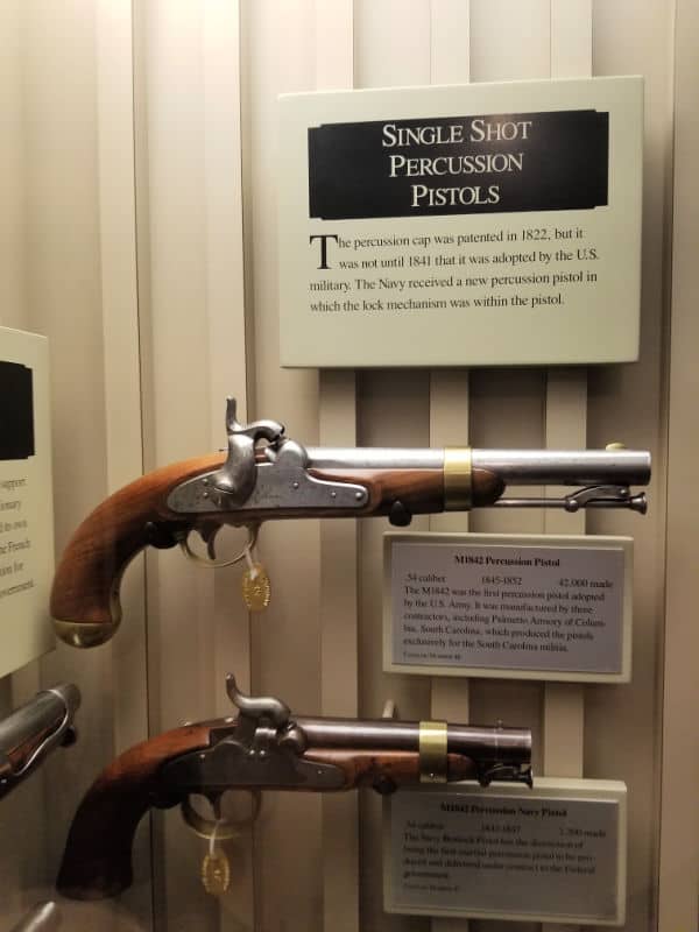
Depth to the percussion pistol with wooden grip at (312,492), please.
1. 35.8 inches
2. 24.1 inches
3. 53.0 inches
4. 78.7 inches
2.
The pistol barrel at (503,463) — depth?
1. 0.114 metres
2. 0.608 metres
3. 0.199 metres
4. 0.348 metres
2.
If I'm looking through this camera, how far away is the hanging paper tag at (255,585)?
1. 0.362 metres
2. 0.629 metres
2.
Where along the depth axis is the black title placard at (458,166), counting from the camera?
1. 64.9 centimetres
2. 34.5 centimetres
1.
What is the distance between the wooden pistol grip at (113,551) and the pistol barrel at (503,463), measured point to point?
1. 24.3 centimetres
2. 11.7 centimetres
1.
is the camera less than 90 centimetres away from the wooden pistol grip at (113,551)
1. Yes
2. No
1.
